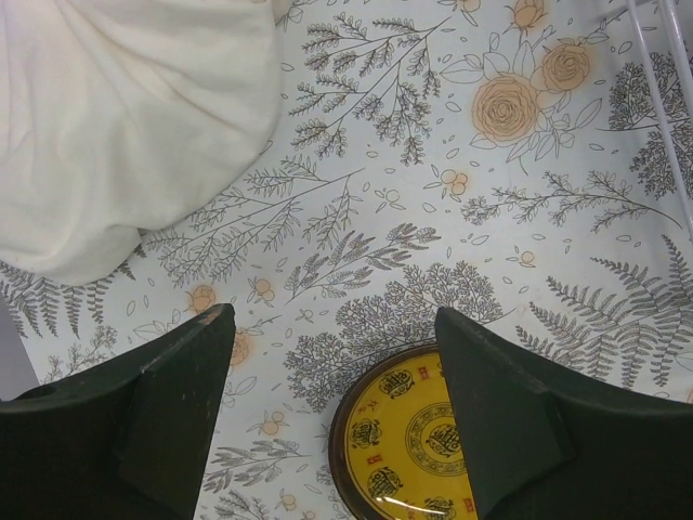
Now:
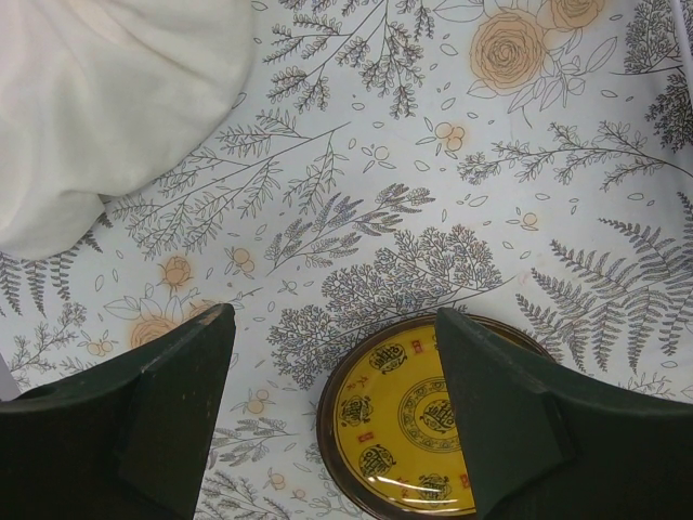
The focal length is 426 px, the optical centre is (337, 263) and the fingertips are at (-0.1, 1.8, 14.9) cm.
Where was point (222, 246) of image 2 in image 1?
[245, 276]
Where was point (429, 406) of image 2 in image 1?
[434, 430]
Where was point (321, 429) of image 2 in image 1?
[332, 450]
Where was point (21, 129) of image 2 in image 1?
[76, 171]
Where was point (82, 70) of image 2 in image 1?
[134, 123]
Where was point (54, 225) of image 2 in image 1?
[97, 255]
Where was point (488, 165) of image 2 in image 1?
[489, 208]
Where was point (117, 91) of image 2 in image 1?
[162, 140]
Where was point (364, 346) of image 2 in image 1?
[374, 372]
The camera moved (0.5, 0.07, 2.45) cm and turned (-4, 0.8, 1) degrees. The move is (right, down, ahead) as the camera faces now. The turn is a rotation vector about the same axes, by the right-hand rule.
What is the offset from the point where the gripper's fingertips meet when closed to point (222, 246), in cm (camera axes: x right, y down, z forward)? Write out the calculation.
Same point in image 1: (245, 276)
Lens distortion: small
Corrected for the turn = (245, 276) rotated by (4, -0.8, -1) degrees = (239, 248)
Shift in x = 239 - 222 = 17 px
Pixels from centre = 239 - 337 = -98 px
Depth = (focal length * move right - pixels from centre * move ahead) / shift = (426 * 0.5 - (-98) * 2.45) / 17 = (213 - (-240.1)) / 17 = 453.1 / 17 = 26.7 cm
Right of the camera = (x - centre x) * depth / focal length = (222 - 337) * 26.7 / 426 = -7.2 cm
Down from the camera = (y - centre y) * depth / focal length = (246 - 263) * 26.7 / 426 = -1.1 cm
Offset = (right, down, depth) - fingertips = (-7.2, -1.1, 26.7) - (-0.1, 1.8, 14.9) = (-7.1, -2.9, 11.8) cm
Would closing now pinch that exact spot? no
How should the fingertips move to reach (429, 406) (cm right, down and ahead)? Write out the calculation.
Same point in image 1: (434, 430)
Lens distortion: small, but the parallax is too slight for a reliable depth
Estimated depth: about 26.8 cm
Right of the camera = (x - centre x) * depth / focal length = (429 - 337) * 26.8 / 426 = 5.8 cm
Down from the camera = (y - centre y) * depth / focal length = (406 - 263) * 26.8 / 426 = 9.0 cm
Offset = (right, down, depth) - fingertips = (5.8, 9.0, 26.8) - (-0.1, 1.8, 14.9) = (5.9, 7.2, 11.9) cm
Would closing now pinch that exact spot? no
